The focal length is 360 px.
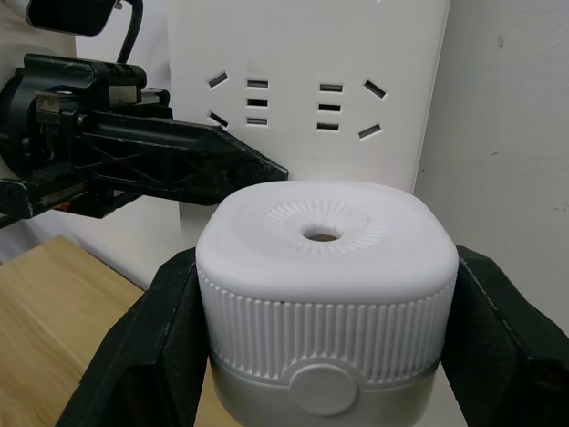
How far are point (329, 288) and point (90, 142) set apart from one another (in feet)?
0.315

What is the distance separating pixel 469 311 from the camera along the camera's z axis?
7.2 centimetres

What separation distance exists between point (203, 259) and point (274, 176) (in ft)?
0.154

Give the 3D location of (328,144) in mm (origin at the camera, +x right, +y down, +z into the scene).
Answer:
(14, -21, 112)

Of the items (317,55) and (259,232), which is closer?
(259,232)

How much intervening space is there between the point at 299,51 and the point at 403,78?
0.101ft

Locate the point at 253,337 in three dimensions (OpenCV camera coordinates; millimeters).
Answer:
(-6, 23, 66)

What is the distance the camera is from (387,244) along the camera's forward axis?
73mm

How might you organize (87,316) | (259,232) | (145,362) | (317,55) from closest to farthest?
1. (145,362)
2. (259,232)
3. (317,55)
4. (87,316)

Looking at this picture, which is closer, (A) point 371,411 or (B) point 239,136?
(A) point 371,411

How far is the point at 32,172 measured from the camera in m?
0.116

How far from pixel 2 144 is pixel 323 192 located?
10.9 centimetres

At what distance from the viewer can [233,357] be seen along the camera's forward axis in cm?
7.1

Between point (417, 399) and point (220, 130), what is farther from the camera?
point (220, 130)

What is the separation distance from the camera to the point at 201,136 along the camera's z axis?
0.108 meters

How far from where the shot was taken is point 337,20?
9.7cm

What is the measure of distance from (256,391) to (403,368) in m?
0.029

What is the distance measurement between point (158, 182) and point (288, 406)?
0.079 m

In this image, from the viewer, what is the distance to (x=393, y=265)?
66mm

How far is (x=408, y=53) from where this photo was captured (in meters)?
0.097

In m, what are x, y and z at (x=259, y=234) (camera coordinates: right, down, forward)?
(-0.005, 0.005, 0.077)

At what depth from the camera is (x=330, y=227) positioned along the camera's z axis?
87mm

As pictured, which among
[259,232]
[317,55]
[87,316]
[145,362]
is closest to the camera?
[145,362]
